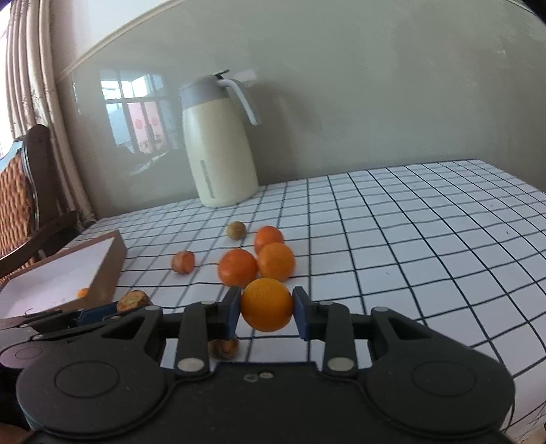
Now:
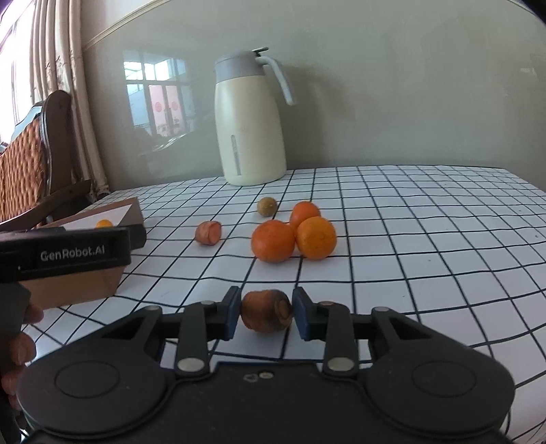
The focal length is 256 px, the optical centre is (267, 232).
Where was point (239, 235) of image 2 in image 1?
[211, 261]
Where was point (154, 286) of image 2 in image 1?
hidden
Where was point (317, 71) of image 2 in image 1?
[281, 85]
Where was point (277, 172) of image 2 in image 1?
[249, 190]
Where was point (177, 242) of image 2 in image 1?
[157, 272]
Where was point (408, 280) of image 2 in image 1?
[363, 296]
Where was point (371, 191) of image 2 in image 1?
[338, 202]
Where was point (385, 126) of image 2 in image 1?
[353, 132]
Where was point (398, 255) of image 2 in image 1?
[357, 271]
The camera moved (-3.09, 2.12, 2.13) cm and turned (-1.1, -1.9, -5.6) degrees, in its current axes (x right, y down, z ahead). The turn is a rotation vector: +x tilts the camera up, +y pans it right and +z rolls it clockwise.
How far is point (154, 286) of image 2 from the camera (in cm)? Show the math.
Same point in image 1: hidden, so can't triangulate
Depth ≈ 23.1 cm
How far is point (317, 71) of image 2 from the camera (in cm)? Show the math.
Same point in image 1: (281, 85)
Lens distortion: too large to triangulate
Depth ≈ 47.9 cm
